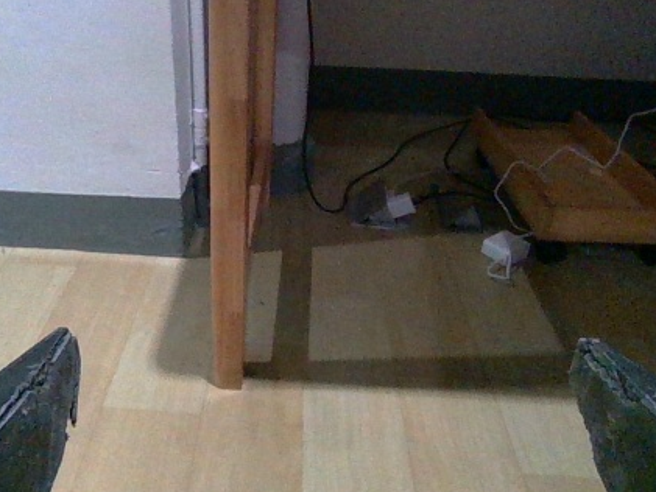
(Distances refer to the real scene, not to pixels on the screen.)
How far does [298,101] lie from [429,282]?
459 millimetres

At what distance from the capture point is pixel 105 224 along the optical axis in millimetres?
1013

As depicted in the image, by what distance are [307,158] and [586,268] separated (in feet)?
2.008

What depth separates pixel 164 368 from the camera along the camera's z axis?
79.5 cm

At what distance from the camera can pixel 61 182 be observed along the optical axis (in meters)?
0.976

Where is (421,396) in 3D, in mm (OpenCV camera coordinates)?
(115, 188, 799)

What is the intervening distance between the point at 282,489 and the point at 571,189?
2.741 feet

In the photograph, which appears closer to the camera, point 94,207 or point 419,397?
point 419,397

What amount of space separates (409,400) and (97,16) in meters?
0.655

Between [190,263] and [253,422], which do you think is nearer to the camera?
[253,422]

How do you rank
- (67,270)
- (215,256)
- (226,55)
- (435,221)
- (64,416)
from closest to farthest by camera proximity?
(64,416) < (226,55) < (215,256) < (67,270) < (435,221)

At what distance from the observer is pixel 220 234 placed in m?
0.642

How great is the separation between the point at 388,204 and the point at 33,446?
3.718 feet

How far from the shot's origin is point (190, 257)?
100.5 centimetres

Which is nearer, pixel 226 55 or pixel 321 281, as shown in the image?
pixel 226 55

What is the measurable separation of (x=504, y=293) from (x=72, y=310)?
653 mm

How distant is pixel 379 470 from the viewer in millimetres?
699

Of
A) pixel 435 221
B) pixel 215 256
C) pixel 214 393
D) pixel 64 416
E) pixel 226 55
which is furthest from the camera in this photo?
pixel 435 221

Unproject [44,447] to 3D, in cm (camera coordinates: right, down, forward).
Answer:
(-4.0, 2.9, 8.5)

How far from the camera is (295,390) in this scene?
0.787m

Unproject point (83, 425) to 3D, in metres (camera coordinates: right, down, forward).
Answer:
(-0.284, 0.209, 0.703)

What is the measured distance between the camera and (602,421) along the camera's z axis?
0.319 feet

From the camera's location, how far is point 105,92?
2.904 ft
